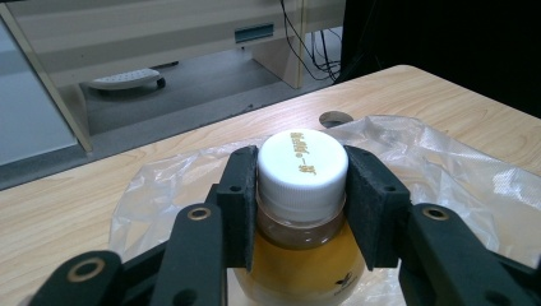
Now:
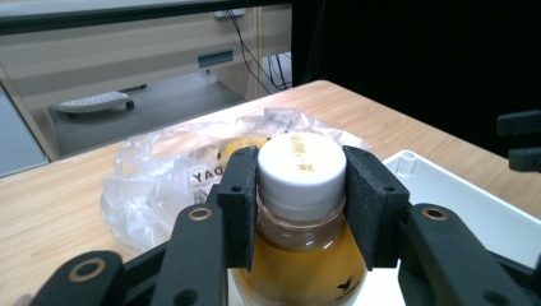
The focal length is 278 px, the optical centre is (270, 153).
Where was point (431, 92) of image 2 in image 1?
[522, 80]
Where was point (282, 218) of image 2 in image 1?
moved
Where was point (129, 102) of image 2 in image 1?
[160, 80]
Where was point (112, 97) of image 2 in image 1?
[144, 74]
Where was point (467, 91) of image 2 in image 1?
out of view
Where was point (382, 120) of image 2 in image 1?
[511, 129]
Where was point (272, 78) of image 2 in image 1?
[314, 57]
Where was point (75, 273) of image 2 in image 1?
on the gripper
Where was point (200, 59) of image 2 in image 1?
[237, 34]
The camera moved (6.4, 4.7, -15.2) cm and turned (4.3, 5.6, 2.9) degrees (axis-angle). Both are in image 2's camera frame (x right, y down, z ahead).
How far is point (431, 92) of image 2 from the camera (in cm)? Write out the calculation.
Match in image 1: (522, 80)
Lens distortion: small
Corrected for the turn = (522, 80) rotated by (-4.3, -5.6, -2.9) degrees = (470, 96)
Parallax in x = 470 − 431 = 39 px
Pixels from centre = 470 − 270 = 200 px
Depth = (focal length × move right − pixels from centre × move ahead) ÷ parallax = (278 × 6.4 − 200 × (-15.2)) ÷ 39 = (1779.2 − (-3040)) ÷ 39 = 4819.2 ÷ 39 = 123.6 cm
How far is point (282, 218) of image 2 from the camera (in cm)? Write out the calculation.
Match in image 1: it moved, so can't triangulate
Depth ≈ 8.1 cm
